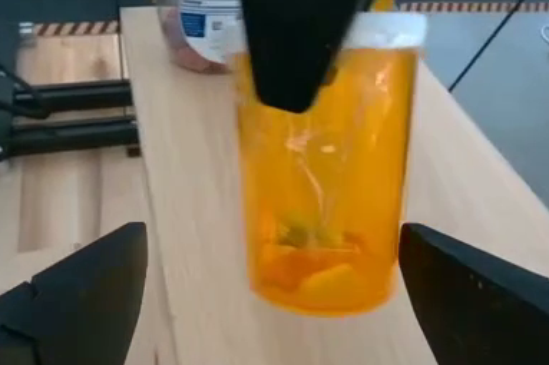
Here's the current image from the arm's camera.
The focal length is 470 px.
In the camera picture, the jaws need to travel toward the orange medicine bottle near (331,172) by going up.
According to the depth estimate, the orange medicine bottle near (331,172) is 4 in from the camera.
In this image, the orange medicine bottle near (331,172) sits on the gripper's right.
